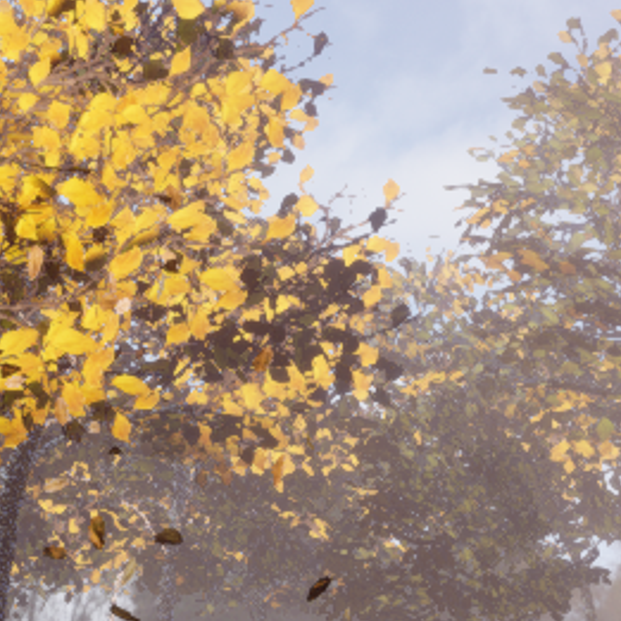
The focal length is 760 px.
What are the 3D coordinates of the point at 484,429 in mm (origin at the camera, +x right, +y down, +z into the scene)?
(12198, 7650, 57889)

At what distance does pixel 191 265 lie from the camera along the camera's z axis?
1241 cm

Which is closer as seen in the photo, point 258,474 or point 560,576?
point 560,576

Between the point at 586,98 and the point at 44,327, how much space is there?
45426 millimetres

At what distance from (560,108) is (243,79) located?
46.5 m

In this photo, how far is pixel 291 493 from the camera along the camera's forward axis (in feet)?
187

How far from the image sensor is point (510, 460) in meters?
44.9

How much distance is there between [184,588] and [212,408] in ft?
91.2

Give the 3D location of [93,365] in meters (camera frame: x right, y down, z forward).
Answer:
(-3.04, 0.66, 10.98)

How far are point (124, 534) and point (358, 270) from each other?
27542 millimetres

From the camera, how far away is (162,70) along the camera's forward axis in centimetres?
1105

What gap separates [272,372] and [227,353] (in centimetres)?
333

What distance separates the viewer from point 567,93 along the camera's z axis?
48.4 meters

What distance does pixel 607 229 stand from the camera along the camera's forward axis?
129 feet

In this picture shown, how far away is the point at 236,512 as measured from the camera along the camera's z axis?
50776 mm

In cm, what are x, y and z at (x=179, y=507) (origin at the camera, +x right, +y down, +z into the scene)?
(-848, 1187, 5260)

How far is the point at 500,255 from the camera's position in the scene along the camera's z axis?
4146cm

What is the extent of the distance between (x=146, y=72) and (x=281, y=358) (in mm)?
14226

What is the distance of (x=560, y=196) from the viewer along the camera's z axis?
50.2 meters

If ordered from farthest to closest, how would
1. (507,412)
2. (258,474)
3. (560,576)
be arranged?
(507,412)
(258,474)
(560,576)

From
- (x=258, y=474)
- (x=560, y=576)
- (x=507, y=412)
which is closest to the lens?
(x=560, y=576)

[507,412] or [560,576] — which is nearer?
[560,576]
